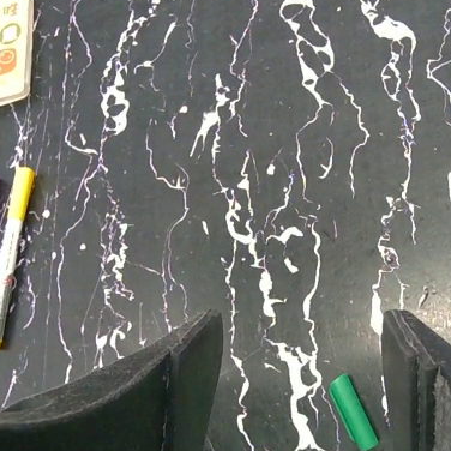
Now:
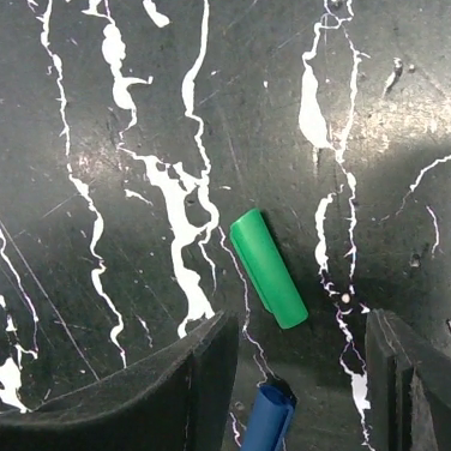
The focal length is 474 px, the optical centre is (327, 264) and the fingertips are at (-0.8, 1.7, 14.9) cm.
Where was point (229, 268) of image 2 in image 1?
[327, 412]
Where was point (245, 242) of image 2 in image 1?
[338, 394]
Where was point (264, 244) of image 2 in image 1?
[350, 394]
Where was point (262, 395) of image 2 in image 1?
out of view
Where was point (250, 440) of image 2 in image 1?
out of view
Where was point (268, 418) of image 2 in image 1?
out of view
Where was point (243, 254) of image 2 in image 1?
[337, 402]
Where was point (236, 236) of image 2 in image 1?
[333, 390]
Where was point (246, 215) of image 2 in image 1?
[339, 377]
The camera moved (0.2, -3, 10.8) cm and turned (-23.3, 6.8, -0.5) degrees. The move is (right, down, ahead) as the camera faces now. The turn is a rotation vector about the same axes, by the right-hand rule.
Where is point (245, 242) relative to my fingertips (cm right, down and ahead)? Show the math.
In image 1: (338, 394)
Lens distortion: small
Without the rotation = (338, 394) rotated by (23.3, -6.8, 0.5) degrees = (281, 197)
Shift in y = 197 - 242 = -45 px
Pixels from centre = 197 - 264 = -67 px
Depth = (focal length × move down - pixels from centre × move ahead) / shift = (474 × (-3) - (-67) × 10.8) / (-45) = (-1422 - (-723.6)) / (-45) = -698.4 / (-45) = 15.5 cm
Right of the camera = (x - centre x) × depth / focal length = (245 - 327) × 15.5 / 474 = -2.7 cm
Down from the camera = (y - centre y) × depth / focal length = (242 - 264) × 15.5 / 474 = -0.7 cm
Offset = (right, down, depth) - fingertips = (-2.7, -0.7, 15.5) - (-0.8, 1.7, 14.9) = (-1.9, -2.4, 0.6) cm
Between the fingers? no
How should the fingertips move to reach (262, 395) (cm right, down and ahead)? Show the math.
In image 1: out of view, so can't triangulate
Depth by eye ≈ 17.1 cm
Right of the camera = (x - centre x) × depth / focal length = (262 - 327) × 17.1 / 474 = -2.3 cm
Down from the camera = (y - centre y) × depth / focal length = (395 - 264) × 17.1 / 474 = 4.7 cm
Offset = (right, down, depth) - fingertips = (-2.3, 4.7, 17.1) - (-0.8, 1.7, 14.9) = (-1.5, 3.0, 2.2) cm
Between the fingers? no
